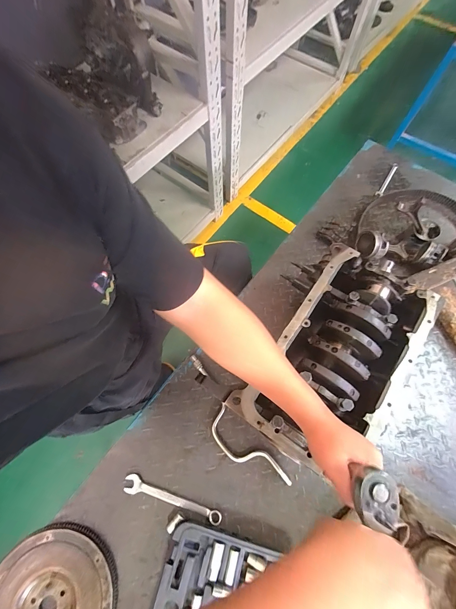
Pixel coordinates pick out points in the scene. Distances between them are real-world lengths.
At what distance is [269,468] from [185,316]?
519 mm

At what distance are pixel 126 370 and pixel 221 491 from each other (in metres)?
0.41

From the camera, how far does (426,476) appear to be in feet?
2.14

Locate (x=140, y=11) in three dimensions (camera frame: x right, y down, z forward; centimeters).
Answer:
(-39.7, -132.9, 118.3)

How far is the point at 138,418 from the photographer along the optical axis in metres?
0.68

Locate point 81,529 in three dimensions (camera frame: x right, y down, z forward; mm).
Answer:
(-338, 518, 599)

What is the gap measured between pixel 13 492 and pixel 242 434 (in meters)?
1.14

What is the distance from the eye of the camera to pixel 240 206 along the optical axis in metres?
1.73

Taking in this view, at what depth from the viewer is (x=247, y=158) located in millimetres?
1756

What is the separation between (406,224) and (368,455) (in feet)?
2.79

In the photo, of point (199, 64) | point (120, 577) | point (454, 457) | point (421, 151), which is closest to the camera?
point (120, 577)

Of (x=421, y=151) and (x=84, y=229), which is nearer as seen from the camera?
(x=84, y=229)

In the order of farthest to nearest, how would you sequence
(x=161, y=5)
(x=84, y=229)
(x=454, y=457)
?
1. (x=161, y=5)
2. (x=454, y=457)
3. (x=84, y=229)

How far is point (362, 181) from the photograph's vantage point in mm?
955

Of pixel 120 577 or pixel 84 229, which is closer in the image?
pixel 84 229

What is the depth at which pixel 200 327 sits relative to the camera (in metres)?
0.36

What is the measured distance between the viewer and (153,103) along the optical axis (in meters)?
1.06

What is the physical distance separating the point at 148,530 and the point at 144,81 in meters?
1.45

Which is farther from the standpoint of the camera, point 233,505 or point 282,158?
point 282,158

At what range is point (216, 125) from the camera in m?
1.16

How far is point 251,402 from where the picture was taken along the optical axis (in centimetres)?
46.3

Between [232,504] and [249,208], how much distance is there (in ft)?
5.16

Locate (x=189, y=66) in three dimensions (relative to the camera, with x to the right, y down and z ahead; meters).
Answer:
(-0.151, -0.935, 1.027)
